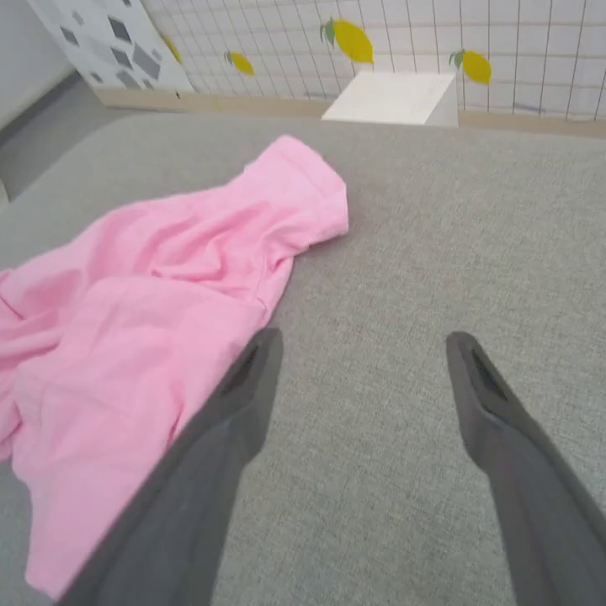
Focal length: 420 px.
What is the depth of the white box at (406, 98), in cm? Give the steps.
Real size ≈ 23.2 cm
Edges: (339, 97), (456, 99)
Apparent size = √((456 − 339)² + (99 − 97)²) = 117 px
Depth = focal length × real size / apparent size = 420 × 23.2 / 117 = 83.3 cm
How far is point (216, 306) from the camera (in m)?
0.250
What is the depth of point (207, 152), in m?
0.415
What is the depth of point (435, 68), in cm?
79.1
